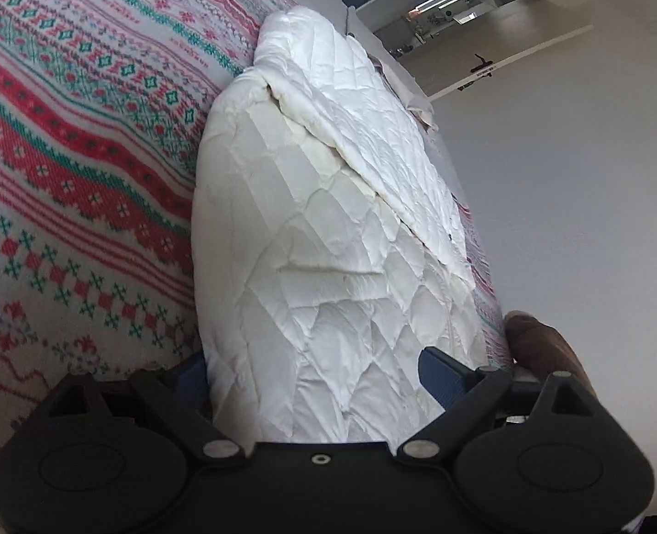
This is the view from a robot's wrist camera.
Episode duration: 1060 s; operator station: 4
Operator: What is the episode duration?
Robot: 1060 s
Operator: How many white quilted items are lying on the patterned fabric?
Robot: There is one white quilted item.
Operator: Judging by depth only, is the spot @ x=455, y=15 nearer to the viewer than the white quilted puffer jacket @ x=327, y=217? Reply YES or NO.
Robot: NO
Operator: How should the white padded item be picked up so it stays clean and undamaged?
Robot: Grip a fold gently with clean fingers.
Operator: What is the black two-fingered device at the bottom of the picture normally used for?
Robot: It is used for gripping and picking things up.
